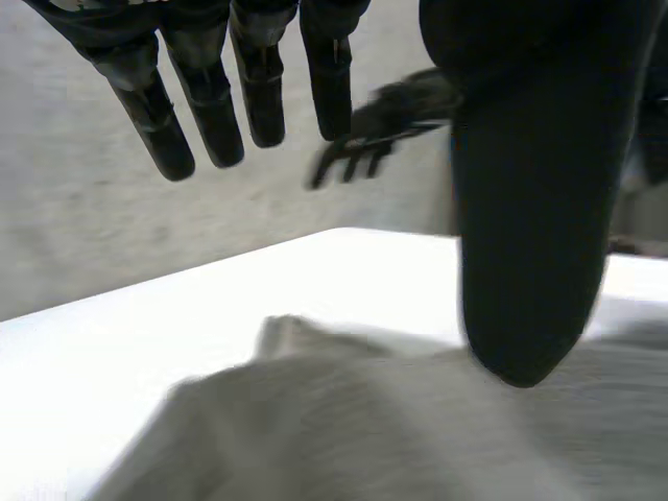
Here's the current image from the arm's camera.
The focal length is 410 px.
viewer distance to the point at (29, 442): 0.324 meters
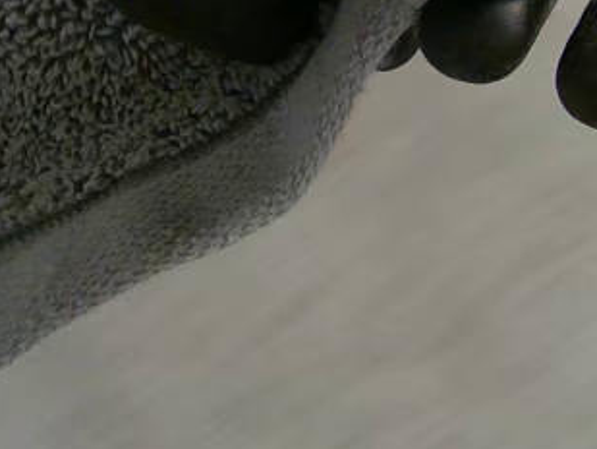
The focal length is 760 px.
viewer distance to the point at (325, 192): 0.548 meters
